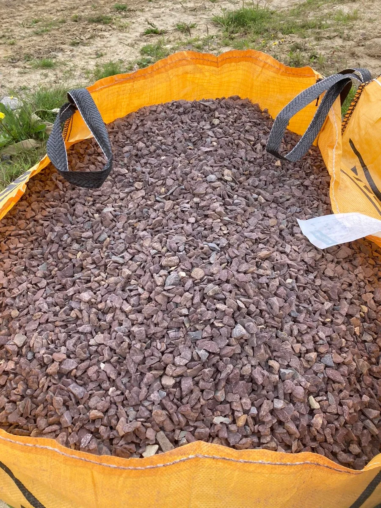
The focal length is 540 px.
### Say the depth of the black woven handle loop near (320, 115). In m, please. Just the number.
1.146

